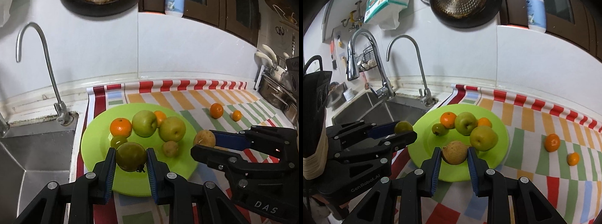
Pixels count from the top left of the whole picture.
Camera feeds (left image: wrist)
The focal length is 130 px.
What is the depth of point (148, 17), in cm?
27.3
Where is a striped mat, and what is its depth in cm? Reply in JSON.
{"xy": [238, 102], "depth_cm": 37.3}
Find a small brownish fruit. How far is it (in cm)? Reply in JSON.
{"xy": [171, 149], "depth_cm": 20.1}
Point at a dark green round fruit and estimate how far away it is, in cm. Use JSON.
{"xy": [131, 156], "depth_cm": 10.7}
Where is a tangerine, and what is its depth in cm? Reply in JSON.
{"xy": [216, 110], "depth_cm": 28.4}
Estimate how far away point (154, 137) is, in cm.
25.1
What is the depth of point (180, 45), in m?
0.34
